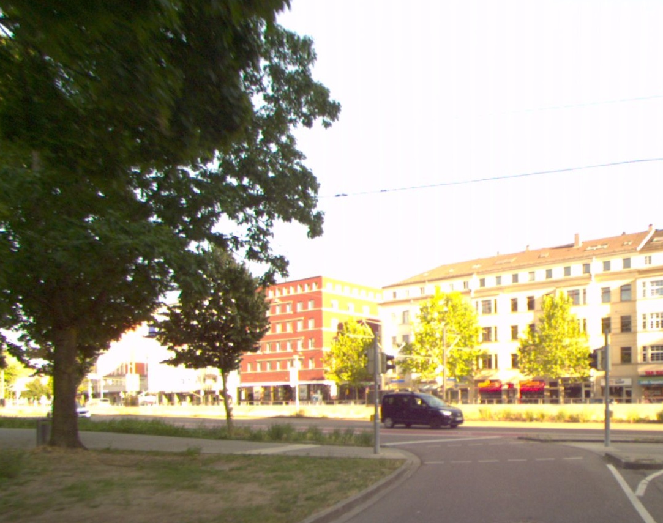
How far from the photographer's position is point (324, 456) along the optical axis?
50.8ft

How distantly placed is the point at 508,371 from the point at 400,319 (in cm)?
1906

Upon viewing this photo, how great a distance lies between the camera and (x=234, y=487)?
9991 millimetres

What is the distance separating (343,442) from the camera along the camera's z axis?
18.9m

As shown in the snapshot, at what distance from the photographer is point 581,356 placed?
2065 inches

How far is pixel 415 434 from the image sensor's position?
23.0m

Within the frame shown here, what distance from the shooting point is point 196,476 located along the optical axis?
1141 centimetres

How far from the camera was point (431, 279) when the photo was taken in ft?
249

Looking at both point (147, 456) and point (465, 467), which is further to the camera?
point (147, 456)

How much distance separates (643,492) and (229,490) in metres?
7.10

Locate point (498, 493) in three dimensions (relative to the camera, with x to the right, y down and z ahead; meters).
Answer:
(2.74, 3.80, 8.57)

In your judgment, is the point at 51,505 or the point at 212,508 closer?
the point at 212,508

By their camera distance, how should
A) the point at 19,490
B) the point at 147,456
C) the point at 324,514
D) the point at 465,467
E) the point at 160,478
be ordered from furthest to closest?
1. the point at 147,456
2. the point at 465,467
3. the point at 160,478
4. the point at 19,490
5. the point at 324,514

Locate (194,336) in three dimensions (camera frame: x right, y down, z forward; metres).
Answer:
(-4.91, 2.93, 23.20)

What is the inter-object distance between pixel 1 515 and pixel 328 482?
15.2 feet

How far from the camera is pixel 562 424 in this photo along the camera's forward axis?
24.8 m

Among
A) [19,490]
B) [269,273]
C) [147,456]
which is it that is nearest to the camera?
[19,490]

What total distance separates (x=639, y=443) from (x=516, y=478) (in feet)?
24.4

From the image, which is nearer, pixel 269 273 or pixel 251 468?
pixel 251 468

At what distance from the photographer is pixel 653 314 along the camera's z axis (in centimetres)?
5240

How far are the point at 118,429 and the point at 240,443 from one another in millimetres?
8605

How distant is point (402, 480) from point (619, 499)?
453 centimetres

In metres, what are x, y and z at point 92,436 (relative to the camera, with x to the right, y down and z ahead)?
(-9.24, 7.08, 24.48)
